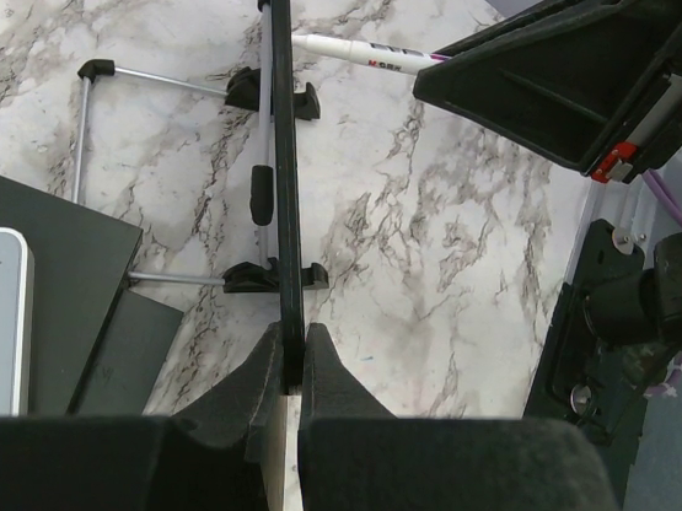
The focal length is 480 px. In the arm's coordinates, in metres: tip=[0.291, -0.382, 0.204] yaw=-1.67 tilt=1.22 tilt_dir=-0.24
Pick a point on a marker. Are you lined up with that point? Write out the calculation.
Marker: at (356, 52)
Where the gripper would land if lowered straight down: (208, 386)
Error right in the image: about 0.031 m
Error up in the image: about 0.134 m
Image right, in the arm's axes = (cos(yaw), sin(yaw)) = (cos(-1.67), sin(-1.67)) = (-0.099, -0.995)
Image up, in the arm's axes = (-sin(yaw), cos(yaw)) = (0.995, -0.099)
Move = error right * image right + error up * image up = 0.031 * (-0.099, -0.995) + 0.134 * (0.995, -0.099) = (0.130, -0.044) m
Target = tip + move = (0.291, -0.382) + (0.130, -0.044) = (0.421, -0.426) m
Distance to move = sqrt(0.130^2 + (-0.044)^2) = 0.137 m
Lined up (within 0.02 m)? 0.137 >= 0.02, so no
